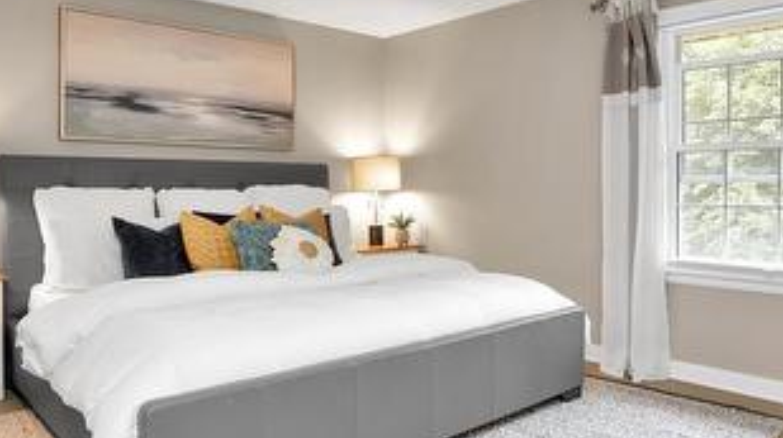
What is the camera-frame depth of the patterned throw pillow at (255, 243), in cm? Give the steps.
Edge pixels: (229, 228), (281, 228)
Real size across the view ≈ 26.3 cm
Apparent size = 281 − 229 = 52 px
Focal length ≈ 670 px
Depth = focal length × real size ÷ apparent size = 670 × 26.3 ÷ 52 = 338.9 cm
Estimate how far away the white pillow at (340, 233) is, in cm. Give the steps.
Edge pixels: (336, 204), (348, 262)
Real size across the view ≈ 37.9 cm
Apparent size = √((348 − 336)² + (262 − 204)²) = 59 px
Depth = focal length × real size ÷ apparent size = 670 × 37.9 ÷ 59 = 430.4 cm
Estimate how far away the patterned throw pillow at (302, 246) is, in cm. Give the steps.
Edge pixels: (272, 250), (332, 250)
Real size across the view ≈ 31.0 cm
Apparent size = 332 − 272 = 60 px
Depth = focal length × real size ÷ apparent size = 670 × 31.0 ÷ 60 = 346.2 cm
